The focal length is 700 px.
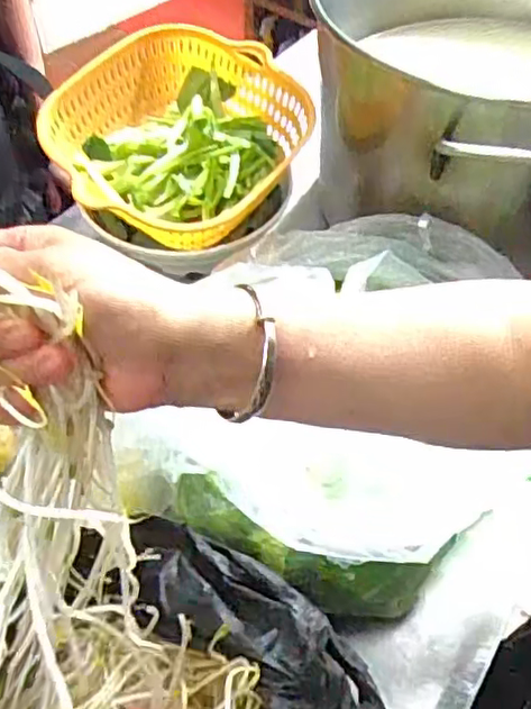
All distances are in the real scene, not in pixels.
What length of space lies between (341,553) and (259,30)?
2.38 meters

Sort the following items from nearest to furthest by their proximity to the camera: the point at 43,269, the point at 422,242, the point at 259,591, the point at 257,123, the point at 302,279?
the point at 43,269, the point at 259,591, the point at 302,279, the point at 422,242, the point at 257,123

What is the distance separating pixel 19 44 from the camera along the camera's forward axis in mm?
822

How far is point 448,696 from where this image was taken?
1.565 feet

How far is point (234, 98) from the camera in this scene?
710 millimetres

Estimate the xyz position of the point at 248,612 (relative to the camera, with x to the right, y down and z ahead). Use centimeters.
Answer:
(-0.9, 14.7, 40.6)

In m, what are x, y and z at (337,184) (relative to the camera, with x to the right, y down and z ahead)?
(0.089, -0.210, 0.852)

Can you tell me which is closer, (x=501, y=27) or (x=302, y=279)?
(x=302, y=279)

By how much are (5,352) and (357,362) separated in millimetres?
151

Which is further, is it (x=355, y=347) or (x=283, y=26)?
(x=283, y=26)

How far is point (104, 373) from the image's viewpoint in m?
0.29

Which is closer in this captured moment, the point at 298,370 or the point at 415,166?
the point at 298,370

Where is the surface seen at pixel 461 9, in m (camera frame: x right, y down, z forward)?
(0.246, -0.431, 0.847)

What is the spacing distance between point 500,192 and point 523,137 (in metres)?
0.07

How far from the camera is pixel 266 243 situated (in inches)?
23.12

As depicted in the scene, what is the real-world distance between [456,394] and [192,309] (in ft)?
0.45

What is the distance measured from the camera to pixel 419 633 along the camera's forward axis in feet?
1.63

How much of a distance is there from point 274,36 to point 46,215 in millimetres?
1779

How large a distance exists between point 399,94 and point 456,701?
1.483 ft

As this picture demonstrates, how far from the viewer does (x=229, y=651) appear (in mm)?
397

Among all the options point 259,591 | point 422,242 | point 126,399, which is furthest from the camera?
point 422,242

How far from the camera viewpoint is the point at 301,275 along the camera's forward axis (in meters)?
0.47

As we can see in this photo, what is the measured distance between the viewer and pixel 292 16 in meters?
2.19
